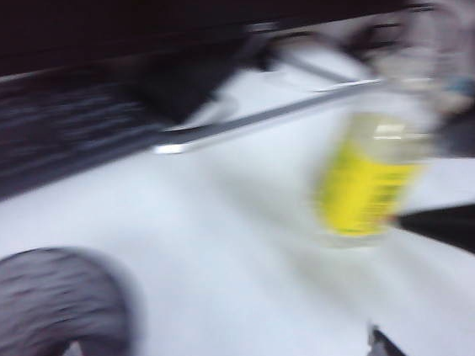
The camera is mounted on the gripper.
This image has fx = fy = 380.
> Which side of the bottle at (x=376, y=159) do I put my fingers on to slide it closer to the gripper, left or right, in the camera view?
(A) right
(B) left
A
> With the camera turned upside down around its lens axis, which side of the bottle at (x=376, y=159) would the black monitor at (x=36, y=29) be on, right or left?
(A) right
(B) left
A
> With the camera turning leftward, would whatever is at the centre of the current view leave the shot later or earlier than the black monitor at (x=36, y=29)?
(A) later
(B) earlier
B
